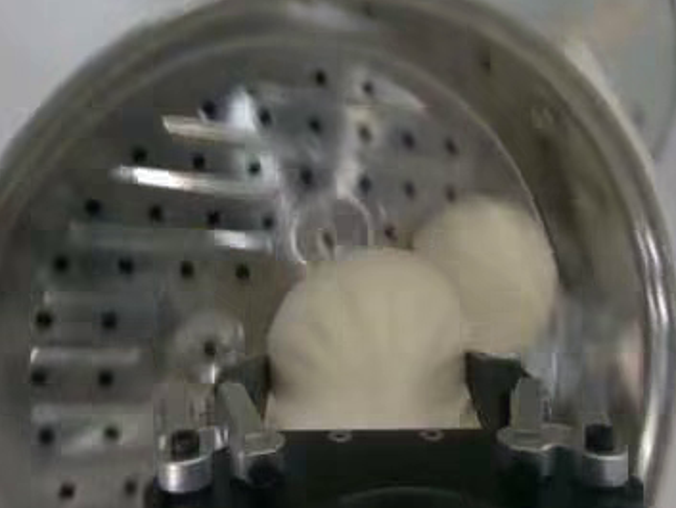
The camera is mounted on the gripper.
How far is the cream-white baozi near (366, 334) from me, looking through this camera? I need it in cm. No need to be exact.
23 cm
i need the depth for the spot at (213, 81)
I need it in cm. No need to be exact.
27 cm
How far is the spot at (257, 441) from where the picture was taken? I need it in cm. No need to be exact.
16 cm
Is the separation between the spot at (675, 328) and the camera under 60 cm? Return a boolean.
True
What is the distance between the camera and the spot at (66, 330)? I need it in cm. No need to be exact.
25 cm
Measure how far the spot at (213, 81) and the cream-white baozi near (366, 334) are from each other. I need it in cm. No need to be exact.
13 cm
